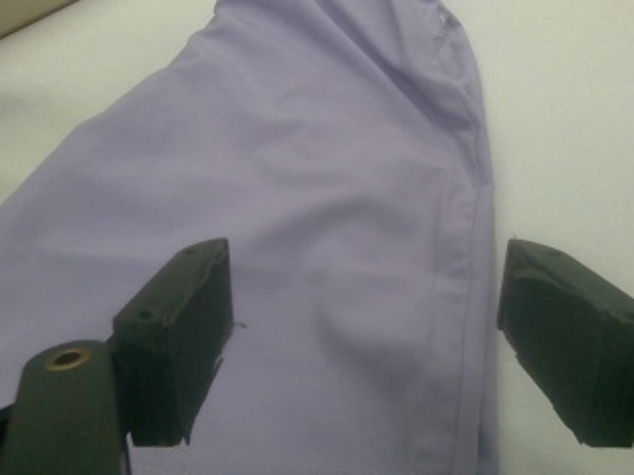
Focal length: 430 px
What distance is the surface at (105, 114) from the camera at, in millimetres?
223 millimeters

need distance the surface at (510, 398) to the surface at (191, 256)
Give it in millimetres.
111 millimeters

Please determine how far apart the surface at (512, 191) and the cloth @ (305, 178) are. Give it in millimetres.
95 millimeters

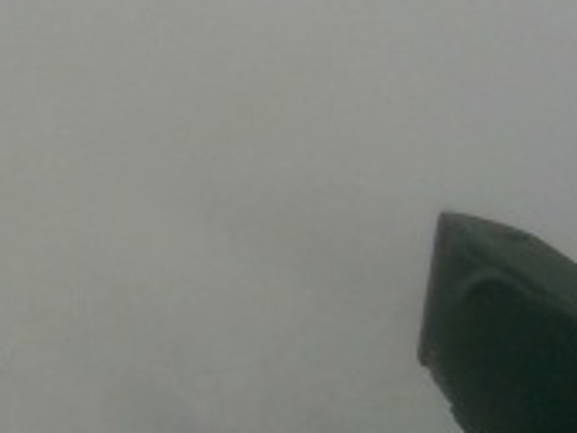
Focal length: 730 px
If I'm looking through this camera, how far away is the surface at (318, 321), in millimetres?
177 millimeters

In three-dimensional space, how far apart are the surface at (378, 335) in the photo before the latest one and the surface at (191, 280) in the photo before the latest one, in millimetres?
94 millimeters

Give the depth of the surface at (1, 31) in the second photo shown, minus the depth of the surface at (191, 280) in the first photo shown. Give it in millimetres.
163 millimeters

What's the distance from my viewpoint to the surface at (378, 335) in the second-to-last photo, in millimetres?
158 millimeters

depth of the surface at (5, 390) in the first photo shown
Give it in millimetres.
162 millimeters

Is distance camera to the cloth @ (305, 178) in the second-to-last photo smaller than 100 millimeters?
no

